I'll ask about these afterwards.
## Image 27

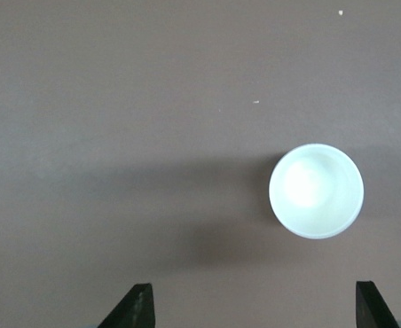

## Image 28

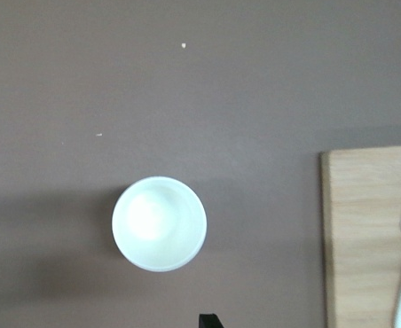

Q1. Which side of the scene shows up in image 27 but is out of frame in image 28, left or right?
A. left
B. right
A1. A.

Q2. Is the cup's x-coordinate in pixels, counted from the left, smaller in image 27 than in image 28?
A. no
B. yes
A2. A.

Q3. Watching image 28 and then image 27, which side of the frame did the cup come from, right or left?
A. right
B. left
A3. B.

